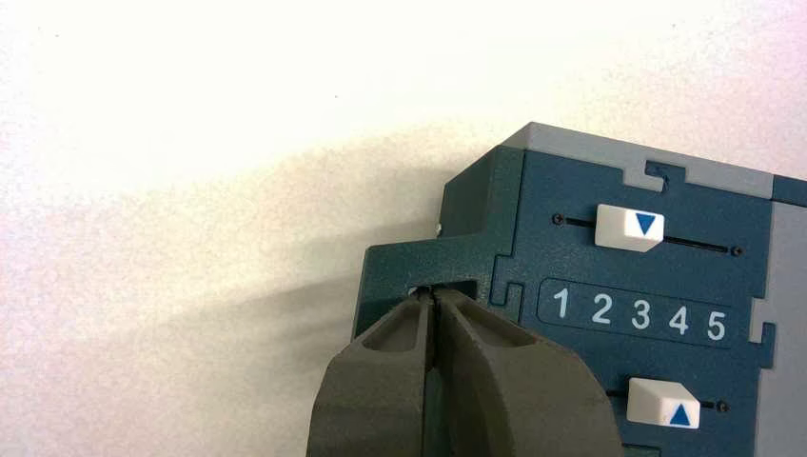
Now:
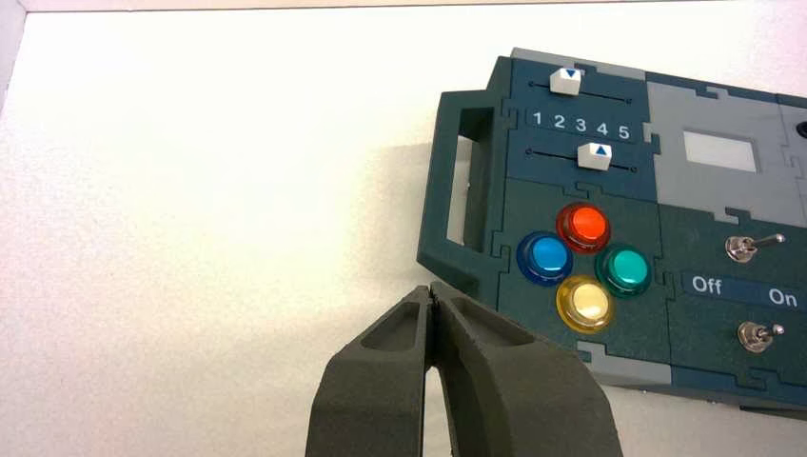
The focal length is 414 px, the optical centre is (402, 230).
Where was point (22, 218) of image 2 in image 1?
out of view
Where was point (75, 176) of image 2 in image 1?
out of view
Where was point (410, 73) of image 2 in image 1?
out of view
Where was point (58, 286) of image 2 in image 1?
out of view
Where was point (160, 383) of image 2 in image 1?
out of view
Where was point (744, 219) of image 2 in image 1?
out of view
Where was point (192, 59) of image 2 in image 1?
out of view
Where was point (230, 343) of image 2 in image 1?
out of view
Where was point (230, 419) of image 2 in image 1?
out of view
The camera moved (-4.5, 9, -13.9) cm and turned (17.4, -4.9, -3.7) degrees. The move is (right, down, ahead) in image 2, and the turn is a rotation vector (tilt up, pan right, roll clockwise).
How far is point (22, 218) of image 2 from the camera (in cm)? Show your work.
In image 1: out of view, so can't triangulate
Depth by eye: about 31.3 cm
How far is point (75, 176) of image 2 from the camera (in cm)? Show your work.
In image 1: out of view, so can't triangulate
Depth by eye: about 32.9 cm
